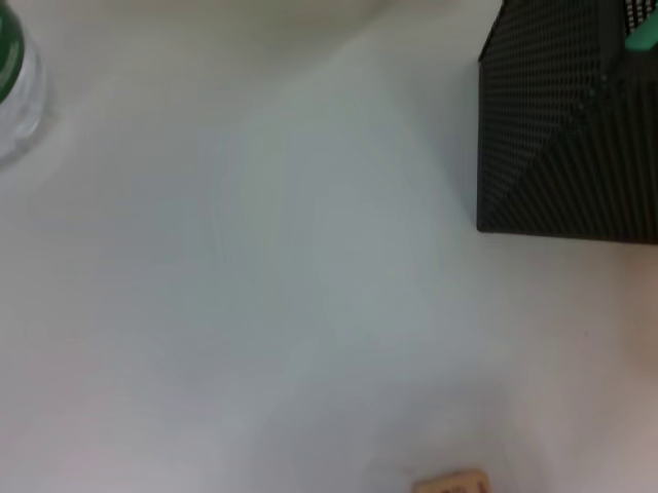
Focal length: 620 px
true distance point column 404, row 375 to point column 331, row 181	0.072 m
range to point column 404, row 375	0.204 m
depth reading for point column 437, row 191	0.222 m
sensor-to-point column 158, row 421 distance	0.197 m
